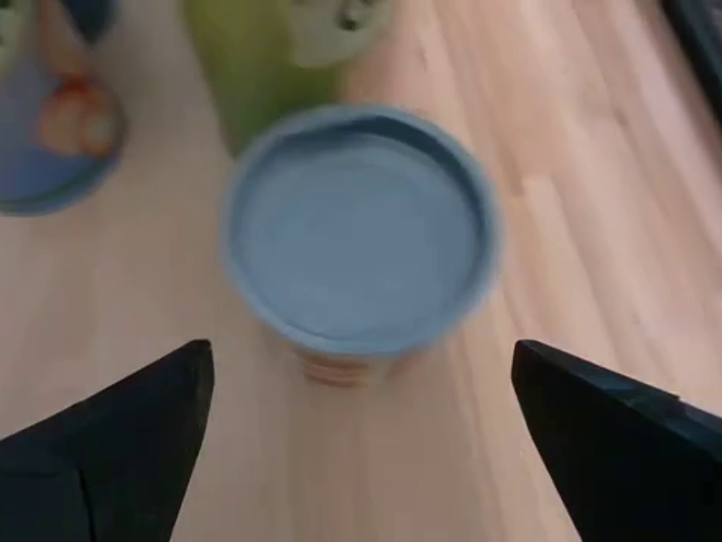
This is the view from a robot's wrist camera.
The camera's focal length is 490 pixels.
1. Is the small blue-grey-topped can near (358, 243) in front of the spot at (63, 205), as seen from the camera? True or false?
True.
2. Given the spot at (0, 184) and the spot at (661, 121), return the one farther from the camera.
The spot at (661, 121) is further away.
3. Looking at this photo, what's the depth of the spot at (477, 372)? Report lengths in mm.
The depth is 308 mm.
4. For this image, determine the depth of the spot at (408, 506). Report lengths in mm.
About 143 mm from the camera.
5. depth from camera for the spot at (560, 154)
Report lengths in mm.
Roughly 368 mm from the viewpoint.
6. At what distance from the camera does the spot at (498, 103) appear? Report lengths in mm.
382 mm or so.
